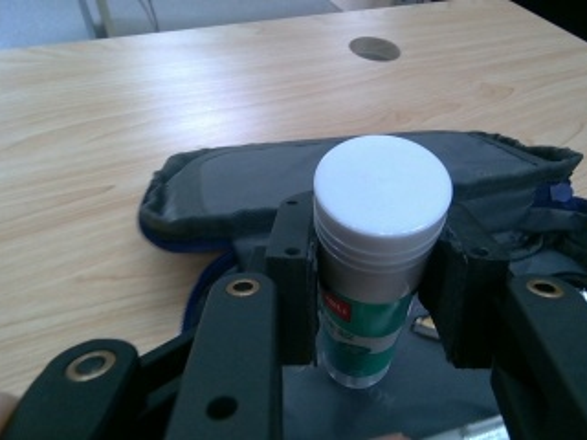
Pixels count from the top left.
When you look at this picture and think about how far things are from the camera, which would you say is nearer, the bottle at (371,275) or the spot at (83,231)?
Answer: bottle at (371,275)
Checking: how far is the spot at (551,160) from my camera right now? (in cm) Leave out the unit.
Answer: 20.3
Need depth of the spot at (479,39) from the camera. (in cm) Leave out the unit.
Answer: 40.3
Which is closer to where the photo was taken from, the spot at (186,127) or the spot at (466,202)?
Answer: spot at (466,202)
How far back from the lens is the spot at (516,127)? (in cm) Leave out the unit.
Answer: 29.9
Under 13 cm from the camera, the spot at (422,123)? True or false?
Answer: False
